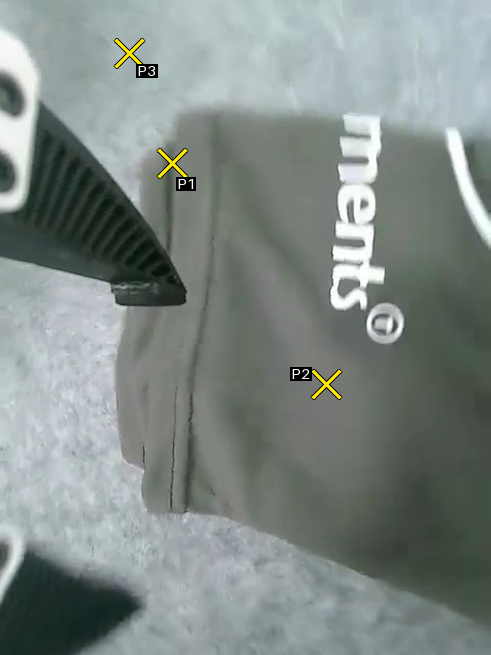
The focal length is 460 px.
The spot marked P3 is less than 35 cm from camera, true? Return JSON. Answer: {"answer": true}
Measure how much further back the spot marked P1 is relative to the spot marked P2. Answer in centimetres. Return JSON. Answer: {"answer_cm": 3.2}
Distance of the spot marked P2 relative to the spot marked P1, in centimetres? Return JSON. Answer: {"answer_cm": 12.4}
